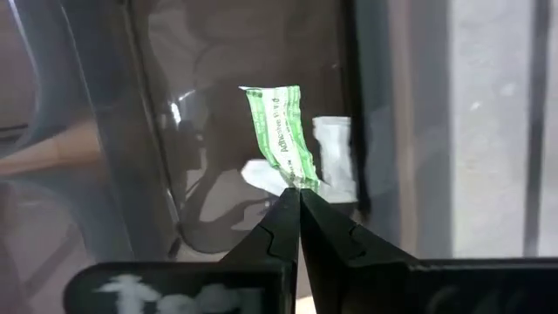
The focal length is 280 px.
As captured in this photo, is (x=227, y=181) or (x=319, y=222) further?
(x=227, y=181)

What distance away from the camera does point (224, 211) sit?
186mm

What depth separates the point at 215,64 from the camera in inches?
6.67

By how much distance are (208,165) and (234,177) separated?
1.8cm

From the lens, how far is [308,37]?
0.173 m

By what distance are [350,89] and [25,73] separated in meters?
0.189

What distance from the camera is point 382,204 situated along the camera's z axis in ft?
0.641

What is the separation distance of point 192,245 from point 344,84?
0.144m

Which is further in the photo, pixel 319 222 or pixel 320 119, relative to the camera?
pixel 320 119

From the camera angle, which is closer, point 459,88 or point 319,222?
point 319,222

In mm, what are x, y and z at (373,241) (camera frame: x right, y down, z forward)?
(23, 20, 68)

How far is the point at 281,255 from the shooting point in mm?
61

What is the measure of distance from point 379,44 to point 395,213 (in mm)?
113

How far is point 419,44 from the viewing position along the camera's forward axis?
0.572 feet

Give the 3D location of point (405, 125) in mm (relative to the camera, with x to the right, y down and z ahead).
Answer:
(82, -20, 183)

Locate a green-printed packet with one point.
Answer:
(279, 131)

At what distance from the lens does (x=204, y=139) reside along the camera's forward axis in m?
0.176

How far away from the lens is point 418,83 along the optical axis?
0.179 meters
